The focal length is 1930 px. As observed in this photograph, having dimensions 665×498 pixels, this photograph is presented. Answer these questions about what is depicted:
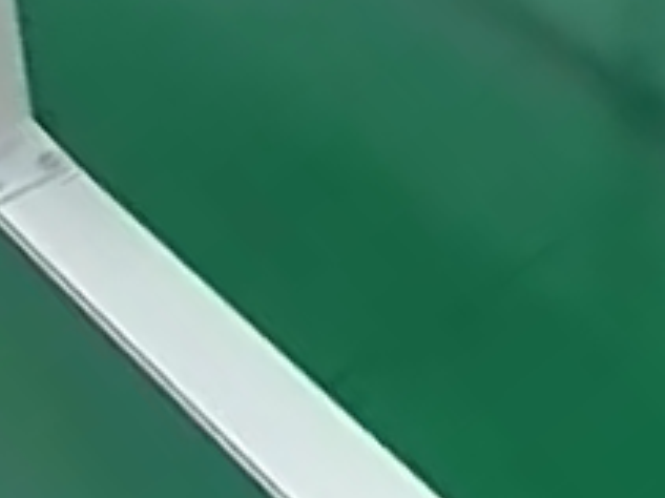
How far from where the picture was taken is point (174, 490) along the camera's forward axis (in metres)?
0.667

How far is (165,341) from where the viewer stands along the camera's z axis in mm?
717

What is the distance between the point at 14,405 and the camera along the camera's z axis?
67.6 centimetres

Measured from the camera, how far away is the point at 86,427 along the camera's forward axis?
671 millimetres

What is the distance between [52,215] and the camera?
764 millimetres

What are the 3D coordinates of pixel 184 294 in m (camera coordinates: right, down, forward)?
(-0.057, 0.018, 0.739)

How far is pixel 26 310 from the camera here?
2.253ft

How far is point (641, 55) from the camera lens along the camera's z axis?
1.083 metres

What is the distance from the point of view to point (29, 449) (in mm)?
671

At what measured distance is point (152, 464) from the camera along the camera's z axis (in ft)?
2.194

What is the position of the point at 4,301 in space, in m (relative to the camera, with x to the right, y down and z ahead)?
(-0.119, 0.019, 0.692)

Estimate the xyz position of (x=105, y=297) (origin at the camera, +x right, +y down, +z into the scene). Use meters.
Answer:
(-0.087, 0.019, 0.733)
